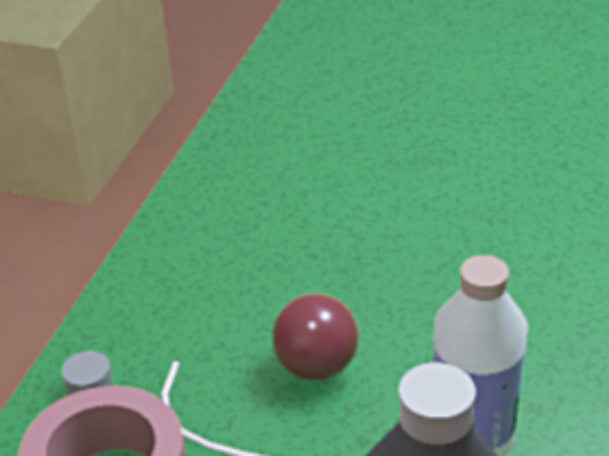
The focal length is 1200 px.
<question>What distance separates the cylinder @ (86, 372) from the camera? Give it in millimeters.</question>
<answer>904</answer>
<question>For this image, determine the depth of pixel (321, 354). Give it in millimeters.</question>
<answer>876</answer>
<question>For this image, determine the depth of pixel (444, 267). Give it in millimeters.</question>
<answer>1018</answer>
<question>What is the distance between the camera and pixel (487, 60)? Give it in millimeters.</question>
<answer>1279</answer>
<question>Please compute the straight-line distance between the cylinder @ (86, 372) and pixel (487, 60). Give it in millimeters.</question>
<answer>592</answer>
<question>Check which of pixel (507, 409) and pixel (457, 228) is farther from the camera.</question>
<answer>pixel (457, 228)</answer>
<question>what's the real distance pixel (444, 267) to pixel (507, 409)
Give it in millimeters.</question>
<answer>221</answer>
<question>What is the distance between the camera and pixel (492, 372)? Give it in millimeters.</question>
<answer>786</answer>
